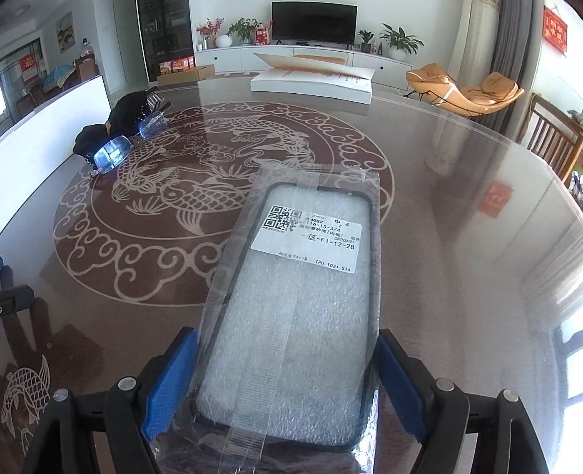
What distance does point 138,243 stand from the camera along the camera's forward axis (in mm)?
159

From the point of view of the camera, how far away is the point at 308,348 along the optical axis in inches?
4.10

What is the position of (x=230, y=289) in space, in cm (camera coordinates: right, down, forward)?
(-3.1, 2.6, 12.6)

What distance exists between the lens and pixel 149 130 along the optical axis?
270 millimetres

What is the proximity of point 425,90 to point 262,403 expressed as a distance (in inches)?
80.18

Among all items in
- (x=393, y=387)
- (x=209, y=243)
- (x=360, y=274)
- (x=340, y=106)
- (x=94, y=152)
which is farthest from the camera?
(x=340, y=106)

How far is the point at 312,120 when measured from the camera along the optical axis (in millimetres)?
302

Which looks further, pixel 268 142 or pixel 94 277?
pixel 268 142

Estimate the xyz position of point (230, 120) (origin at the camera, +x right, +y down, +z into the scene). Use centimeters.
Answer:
(-7.7, -15.2, 30.2)

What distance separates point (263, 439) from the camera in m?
0.078

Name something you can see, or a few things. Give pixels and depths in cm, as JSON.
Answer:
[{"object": "round table", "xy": [467, 210], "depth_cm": 19.6}, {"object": "packaged phone case", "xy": [296, 310], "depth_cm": 11.6}]

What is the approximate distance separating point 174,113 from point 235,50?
2.786 metres

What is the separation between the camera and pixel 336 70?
1.351ft

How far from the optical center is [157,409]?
5.8cm

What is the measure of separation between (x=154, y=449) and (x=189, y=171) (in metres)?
0.216

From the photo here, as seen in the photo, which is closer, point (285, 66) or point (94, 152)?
point (94, 152)

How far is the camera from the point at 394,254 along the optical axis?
0.518ft

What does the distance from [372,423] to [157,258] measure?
0.154m
